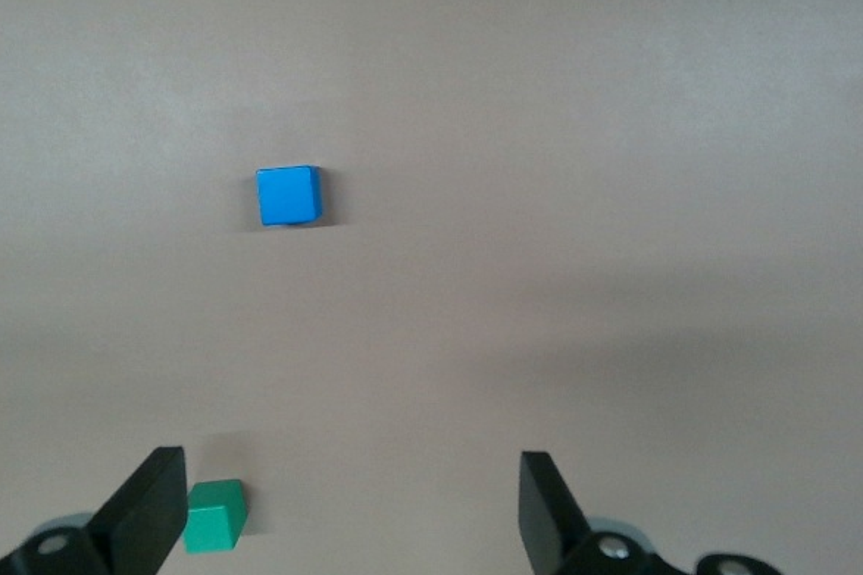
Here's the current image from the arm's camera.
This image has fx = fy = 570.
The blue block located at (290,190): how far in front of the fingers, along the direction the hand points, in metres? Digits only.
0.350

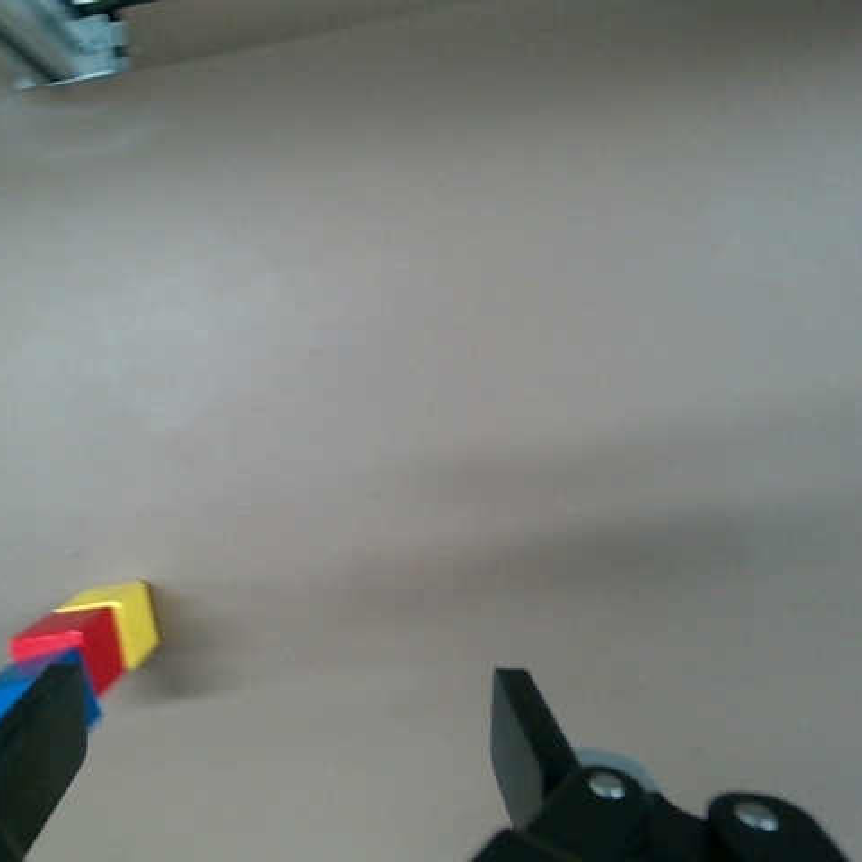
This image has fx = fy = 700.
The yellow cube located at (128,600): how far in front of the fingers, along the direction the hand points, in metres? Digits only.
0.319

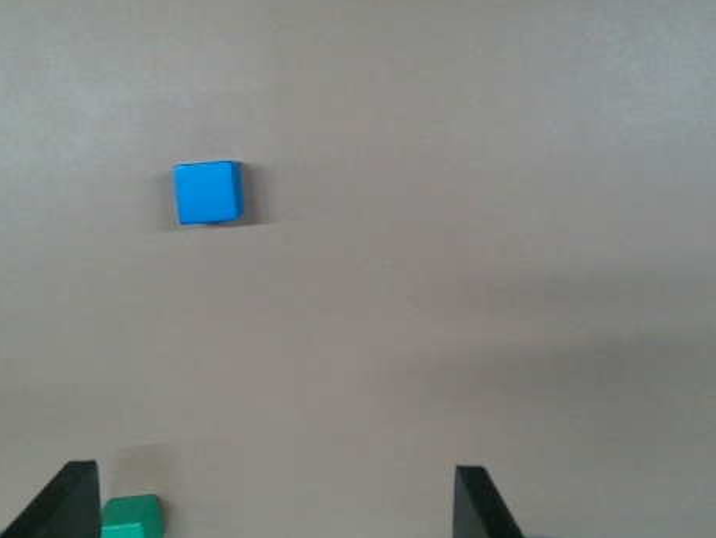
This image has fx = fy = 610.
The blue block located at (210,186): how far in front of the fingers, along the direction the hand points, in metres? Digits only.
0.349

